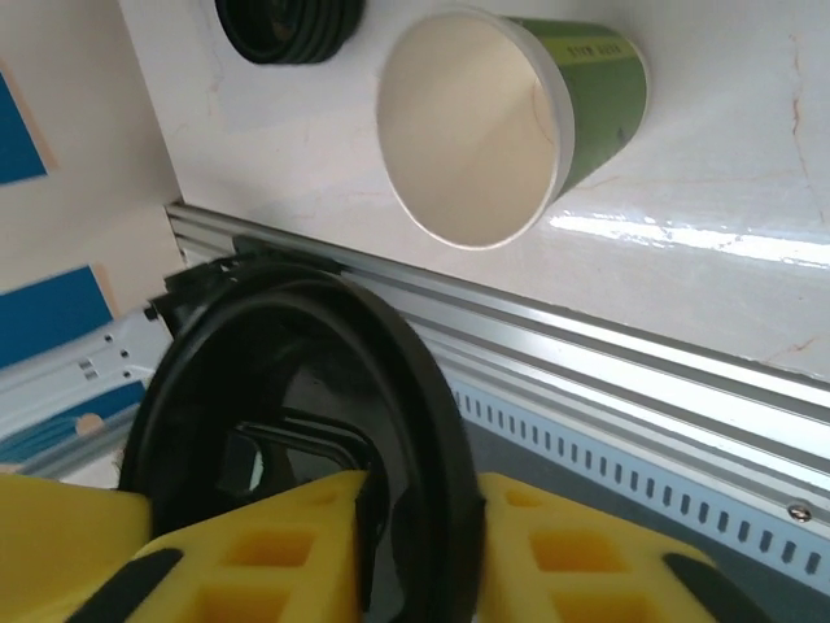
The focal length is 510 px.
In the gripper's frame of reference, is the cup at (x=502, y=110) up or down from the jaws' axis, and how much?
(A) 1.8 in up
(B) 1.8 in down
(A)
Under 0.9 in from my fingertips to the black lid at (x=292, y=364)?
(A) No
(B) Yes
(A)
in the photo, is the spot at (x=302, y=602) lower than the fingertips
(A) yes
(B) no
(A)
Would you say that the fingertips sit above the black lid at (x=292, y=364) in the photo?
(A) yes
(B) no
(B)
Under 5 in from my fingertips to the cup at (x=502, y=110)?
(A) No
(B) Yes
(A)
